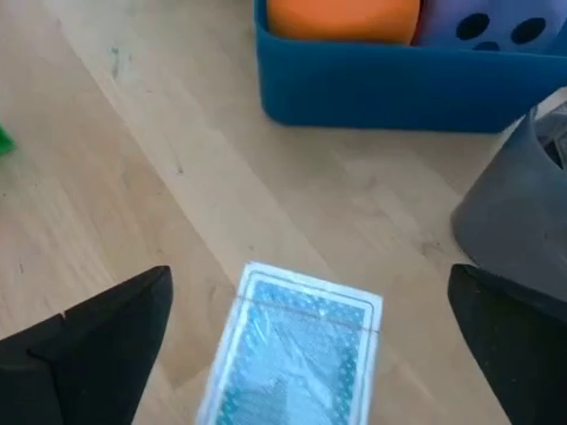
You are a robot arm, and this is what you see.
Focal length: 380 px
<question>What is the depth value of point (405, 233) (millimetres)?</question>
<answer>Around 216 mm.</answer>
<question>What is the depth value of point (36, 164) (millimetres)?</question>
<answer>Around 212 mm.</answer>
<question>What is the depth value of point (28, 111) (millimetres)?</question>
<answer>Around 229 mm.</answer>
